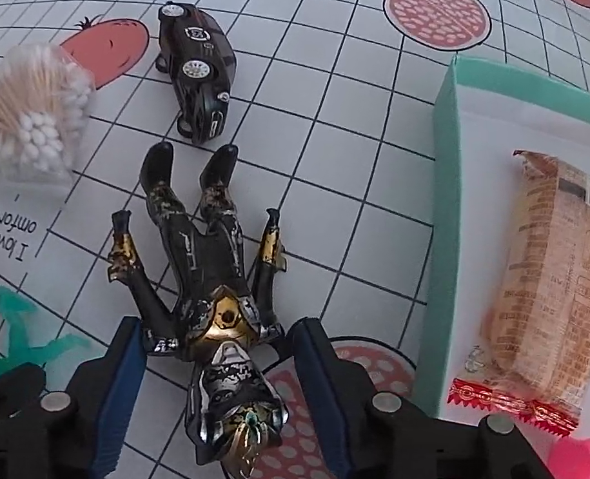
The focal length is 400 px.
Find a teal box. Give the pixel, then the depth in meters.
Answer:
[442,219], 0.134 meters

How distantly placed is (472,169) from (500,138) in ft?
0.079

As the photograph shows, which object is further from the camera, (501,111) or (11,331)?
(501,111)

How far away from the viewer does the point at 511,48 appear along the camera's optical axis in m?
0.182

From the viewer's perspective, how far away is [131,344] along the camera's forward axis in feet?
0.321

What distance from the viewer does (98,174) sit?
157 mm

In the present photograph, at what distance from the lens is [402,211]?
0.489 ft

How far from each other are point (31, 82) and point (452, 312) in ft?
0.623

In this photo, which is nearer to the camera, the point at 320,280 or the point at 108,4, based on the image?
the point at 320,280

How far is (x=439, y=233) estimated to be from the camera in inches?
5.37

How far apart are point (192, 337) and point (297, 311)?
0.043 m

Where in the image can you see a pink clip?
[587,474]

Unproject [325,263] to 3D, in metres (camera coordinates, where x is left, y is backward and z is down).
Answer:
(-0.011, -0.143, 0.009)

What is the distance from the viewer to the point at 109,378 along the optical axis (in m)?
0.082

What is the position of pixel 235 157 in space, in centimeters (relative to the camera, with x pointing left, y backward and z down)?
(2.2, -14.6, -3.1)

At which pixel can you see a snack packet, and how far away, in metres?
[550,265], 0.114 metres

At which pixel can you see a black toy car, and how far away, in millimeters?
(199, 71), 132 millimeters

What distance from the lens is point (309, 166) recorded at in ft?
0.512

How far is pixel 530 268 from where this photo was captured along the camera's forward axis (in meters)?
0.118

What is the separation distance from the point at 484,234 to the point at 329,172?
0.066 metres

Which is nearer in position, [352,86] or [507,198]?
[507,198]
